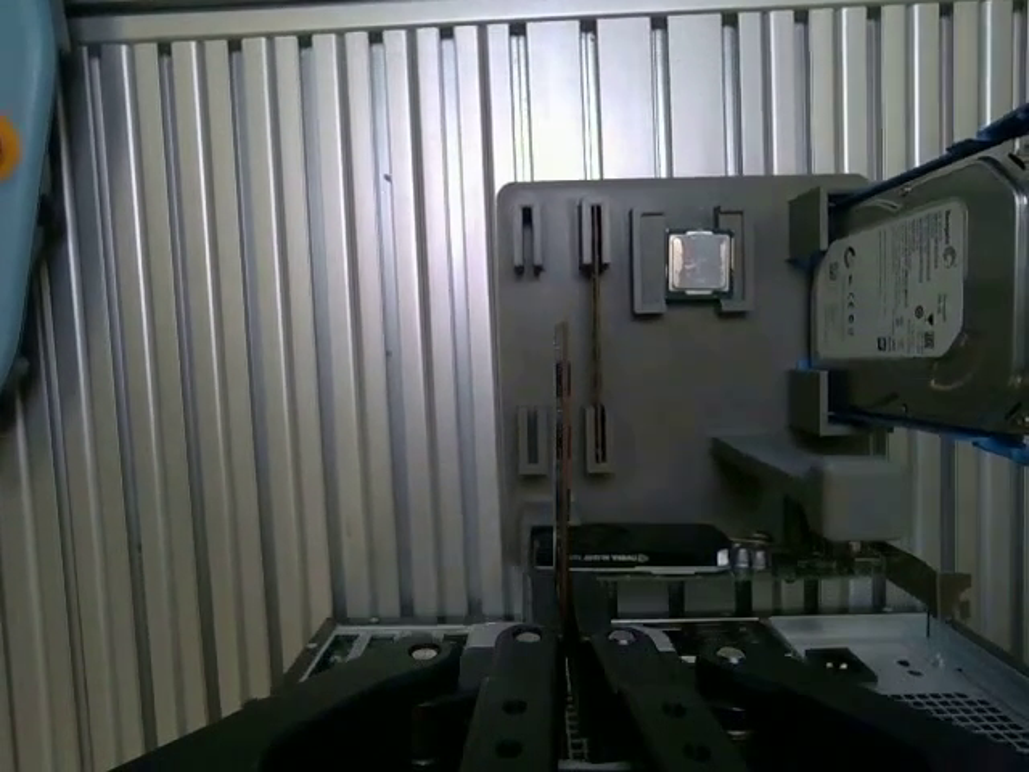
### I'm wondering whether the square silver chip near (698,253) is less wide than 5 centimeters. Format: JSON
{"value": true}

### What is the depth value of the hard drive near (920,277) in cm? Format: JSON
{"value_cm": 25.4}

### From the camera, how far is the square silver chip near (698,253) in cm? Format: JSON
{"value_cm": 33.5}

